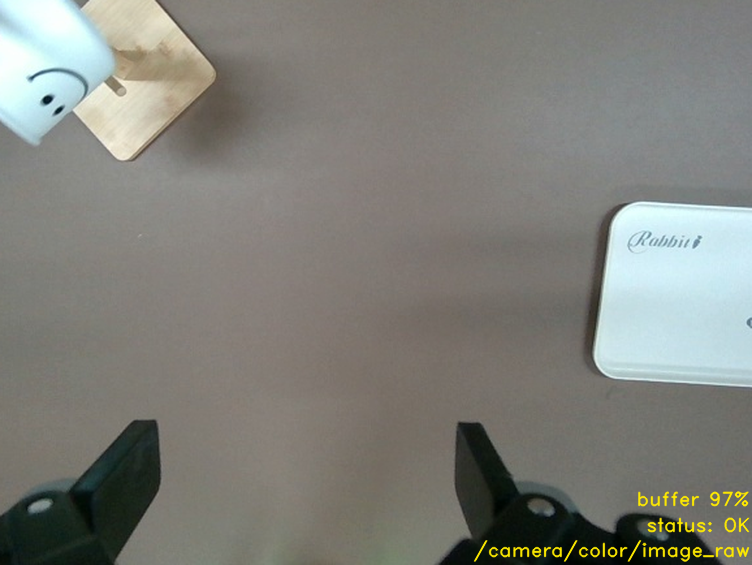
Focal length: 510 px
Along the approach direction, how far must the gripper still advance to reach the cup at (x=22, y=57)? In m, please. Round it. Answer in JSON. {"result_m": 0.17}
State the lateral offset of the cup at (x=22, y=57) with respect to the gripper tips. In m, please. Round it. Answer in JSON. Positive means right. {"right_m": -0.19}
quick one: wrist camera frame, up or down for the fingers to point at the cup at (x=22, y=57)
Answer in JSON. {"result": "up"}
